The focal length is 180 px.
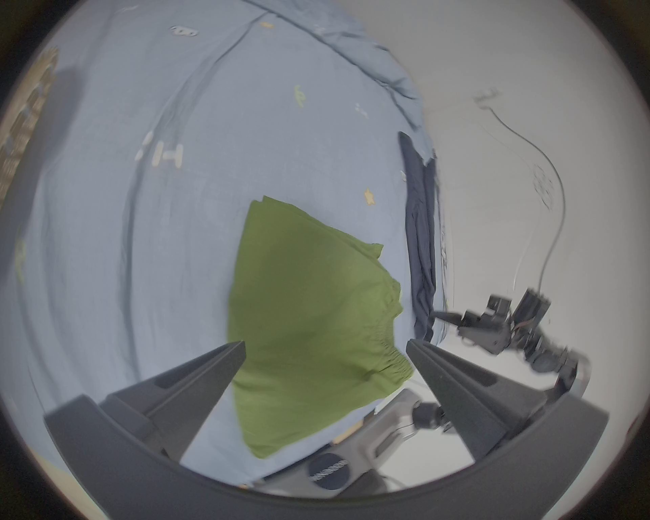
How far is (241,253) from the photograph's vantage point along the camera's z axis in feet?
0.546

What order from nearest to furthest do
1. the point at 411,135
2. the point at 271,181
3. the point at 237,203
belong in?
the point at 237,203, the point at 271,181, the point at 411,135

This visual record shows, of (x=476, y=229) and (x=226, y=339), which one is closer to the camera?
(x=226, y=339)

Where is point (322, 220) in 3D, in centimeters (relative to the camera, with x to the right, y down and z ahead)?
(-0.3, -5.6, 24.5)

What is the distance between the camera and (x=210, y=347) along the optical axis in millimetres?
139

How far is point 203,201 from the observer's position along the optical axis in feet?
0.471

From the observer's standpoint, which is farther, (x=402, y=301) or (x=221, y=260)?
(x=402, y=301)

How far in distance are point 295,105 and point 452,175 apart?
0.941 meters

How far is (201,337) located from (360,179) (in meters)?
0.342

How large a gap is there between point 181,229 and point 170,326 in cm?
8.7

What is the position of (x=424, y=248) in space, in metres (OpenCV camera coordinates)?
(0.322, -0.036, 0.520)

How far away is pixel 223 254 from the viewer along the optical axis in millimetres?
157

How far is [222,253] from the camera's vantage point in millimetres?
155

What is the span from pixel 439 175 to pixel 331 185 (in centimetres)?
88.8

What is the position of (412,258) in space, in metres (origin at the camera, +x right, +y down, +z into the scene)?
(0.241, -0.006, 0.452)

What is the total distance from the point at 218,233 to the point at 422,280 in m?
0.523

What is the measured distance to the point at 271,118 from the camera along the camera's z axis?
0.628ft

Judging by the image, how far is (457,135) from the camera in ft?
2.367

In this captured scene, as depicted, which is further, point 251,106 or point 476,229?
point 476,229

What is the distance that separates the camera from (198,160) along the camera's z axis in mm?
137

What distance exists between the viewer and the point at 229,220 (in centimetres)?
16.1

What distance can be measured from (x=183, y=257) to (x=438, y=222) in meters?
0.918

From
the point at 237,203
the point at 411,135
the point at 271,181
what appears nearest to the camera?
the point at 237,203
